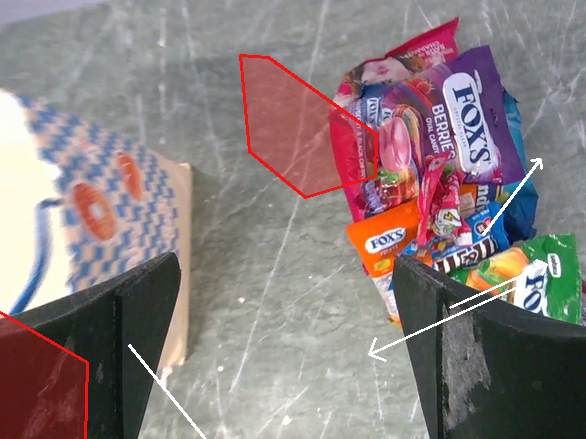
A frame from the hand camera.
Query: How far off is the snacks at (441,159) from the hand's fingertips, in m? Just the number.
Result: 0.241
